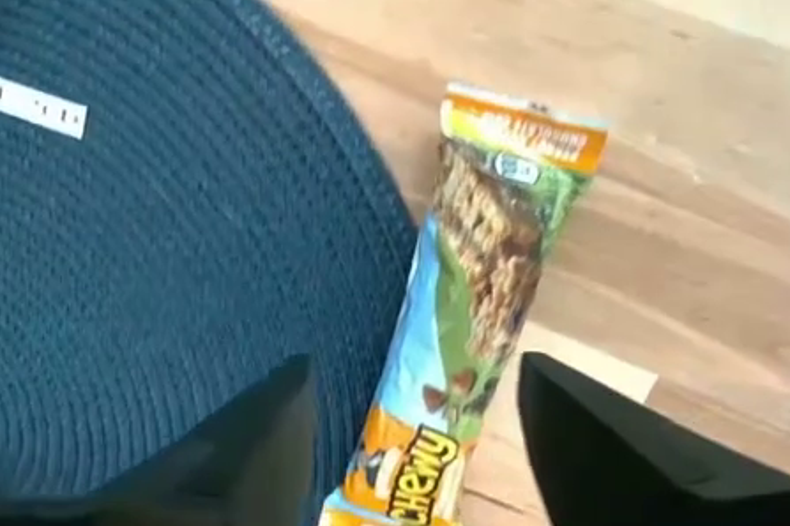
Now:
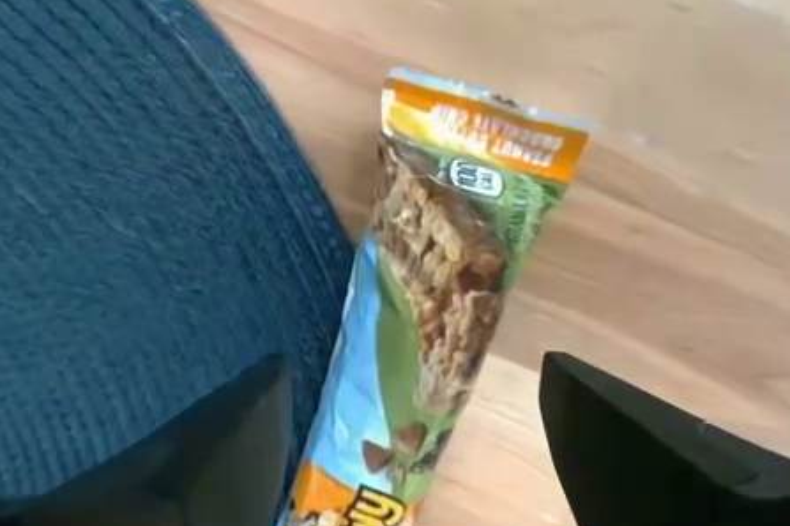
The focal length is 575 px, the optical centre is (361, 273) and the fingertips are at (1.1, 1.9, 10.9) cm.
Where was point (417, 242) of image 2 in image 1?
[469, 218]
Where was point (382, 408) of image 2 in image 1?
[439, 356]
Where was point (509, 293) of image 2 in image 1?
[545, 263]
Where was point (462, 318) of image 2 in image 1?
[505, 279]
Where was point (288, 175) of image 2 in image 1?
[366, 172]
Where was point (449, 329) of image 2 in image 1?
[495, 288]
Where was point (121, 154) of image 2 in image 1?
[235, 157]
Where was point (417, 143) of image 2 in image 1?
[470, 141]
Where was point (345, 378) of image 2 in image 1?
[409, 334]
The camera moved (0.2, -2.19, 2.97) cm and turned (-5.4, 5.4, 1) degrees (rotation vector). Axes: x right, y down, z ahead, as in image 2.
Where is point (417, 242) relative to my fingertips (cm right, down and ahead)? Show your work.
In image 1: (469, 218)
Lens distortion: small
Corrected for the turn = (469, 218) rotated by (5.4, -5.4, -1) degrees = (413, 162)
Disparity in y = 162 - 242 = -80 px
Pixels from centre = 162 - 273 = -111 px
Depth = (focal length * move down - pixels from centre * move ahead) / disparity = (575 * (-2.19) - (-111) * 2.97) / (-80) = (-1259.25 - (-329.67)) / (-80) = -929.58 / (-80) = 11.6 cm
Right of the camera = (x - centre x) * depth / focal length = (417 - 361) * 11.6 / 575 = 1.1 cm
Down from the camera = (y - centre y) * depth / focal length = (242 - 273) * 11.6 / 575 = -0.6 cm
Offset = (right, down, depth) - fingertips = (1.1, -0.6, 11.6) - (1.1, 1.9, 10.9) = (0.0, -2.5, 0.7) cm
Would closing now pinch that exact spot? no
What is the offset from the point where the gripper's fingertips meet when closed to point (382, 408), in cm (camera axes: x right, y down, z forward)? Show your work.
In image 1: (439, 356)
Lens distortion: small
Corrected for the turn = (439, 356) rotated by (5.4, -5.4, -1) degrees = (385, 300)
Disparity in y = 300 - 408 = -108 px
Pixels from centre = 300 - 273 = 27 px
Depth = (focal length * move down - pixels from centre * move ahead) / disparity = (575 * (-2.19) - 27 * 2.97) / (-108) = (-1259.25 - 80.19) / (-108) = -1339.44 / (-108) = 12.4 cm
Right of the camera = (x - centre x) * depth / focal length = (382 - 361) * 12.4 / 575 = 0.5 cm
Down from the camera = (y - centre y) * depth / focal length = (408 - 273) * 12.4 / 575 = 2.9 cm
Offset = (right, down, depth) - fingertips = (0.5, 2.9, 12.4) - (1.1, 1.9, 10.9) = (-0.6, 1.0, 1.5) cm
Would closing now pinch that exact spot? maybe
